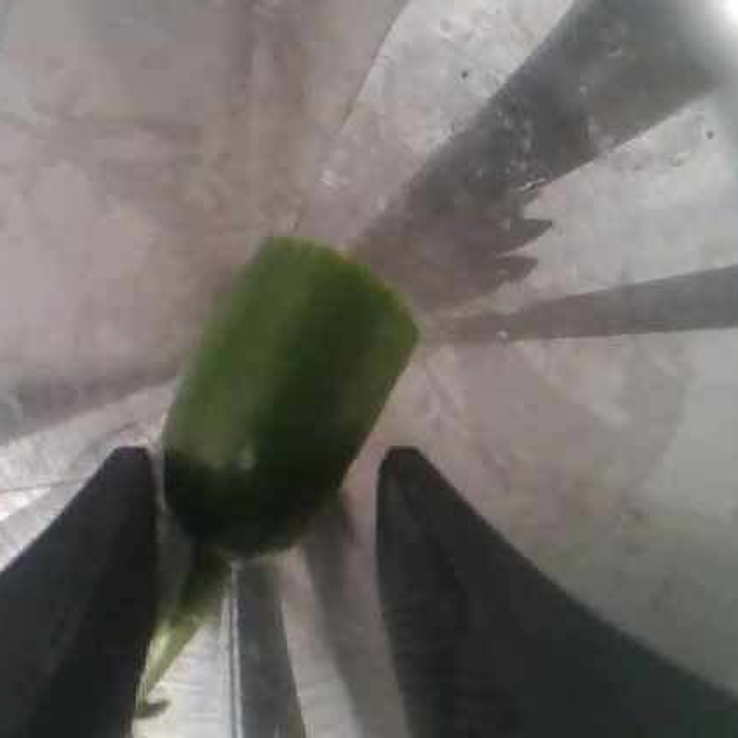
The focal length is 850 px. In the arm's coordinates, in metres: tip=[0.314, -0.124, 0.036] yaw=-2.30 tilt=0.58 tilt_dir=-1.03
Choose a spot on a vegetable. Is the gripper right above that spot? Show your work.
Vegetable: at (286, 392)
Spot straight below the gripper: (267, 510)
Gap right in the picture ≈ 0.001 m
Gap up in the picture ≈ 0.016 m
Picture right, in the arm's axes = (cos(yaw), sin(yaw)) = (cos(-2.30), sin(-2.30)) = (-0.666, -0.746)
Picture up, in the arm's axes = (-sin(yaw), cos(yaw)) = (0.746, -0.666)
Move = gap right × picture right + gap up × picture up = 0.001 × (-0.666, -0.746) + 0.016 × (0.746, -0.666) = (0.011, -0.011) m
New position = tip + move = (0.314, -0.124) + (0.011, -0.011) = (0.325, -0.135) m
Length of the move = √(0.011² + (-0.011)²) = 0.016 m
Lined up (within 0.02 m)? 0.016 < 0.02, so yes
